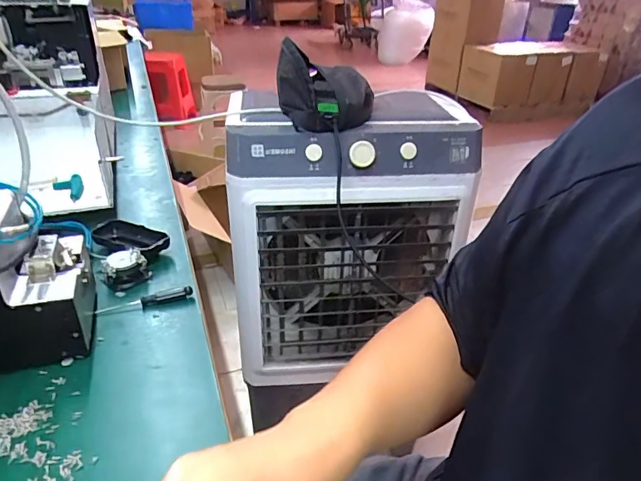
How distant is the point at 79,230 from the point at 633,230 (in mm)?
655

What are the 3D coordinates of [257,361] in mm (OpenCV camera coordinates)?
(-119, 229, 878)

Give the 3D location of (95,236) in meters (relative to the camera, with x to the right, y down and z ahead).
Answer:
(-0.312, -0.005, 0.642)

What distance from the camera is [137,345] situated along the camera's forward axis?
1.647 feet

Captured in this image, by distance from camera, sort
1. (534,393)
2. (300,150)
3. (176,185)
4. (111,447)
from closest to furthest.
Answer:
1. (534,393)
2. (111,447)
3. (300,150)
4. (176,185)

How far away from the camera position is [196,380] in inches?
18.50

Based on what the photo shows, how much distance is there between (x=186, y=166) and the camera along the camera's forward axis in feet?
7.405

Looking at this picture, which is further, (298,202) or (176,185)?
(176,185)

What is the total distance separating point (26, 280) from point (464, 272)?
1.383 ft

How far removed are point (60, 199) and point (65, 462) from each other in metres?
0.457

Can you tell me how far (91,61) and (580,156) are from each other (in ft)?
2.997

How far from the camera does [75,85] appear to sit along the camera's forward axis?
32.04 inches

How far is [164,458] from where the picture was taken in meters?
0.399

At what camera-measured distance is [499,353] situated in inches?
12.90

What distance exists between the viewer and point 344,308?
85.7 cm

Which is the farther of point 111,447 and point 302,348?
point 302,348

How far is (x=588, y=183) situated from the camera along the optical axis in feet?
0.909

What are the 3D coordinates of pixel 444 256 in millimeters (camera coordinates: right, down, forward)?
(216, 28, 809)

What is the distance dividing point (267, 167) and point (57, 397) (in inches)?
15.97

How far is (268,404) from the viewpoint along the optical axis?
921 millimetres

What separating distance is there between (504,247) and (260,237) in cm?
47.9

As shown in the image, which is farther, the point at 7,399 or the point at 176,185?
the point at 176,185

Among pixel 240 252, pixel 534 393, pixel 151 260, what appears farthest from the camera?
pixel 240 252
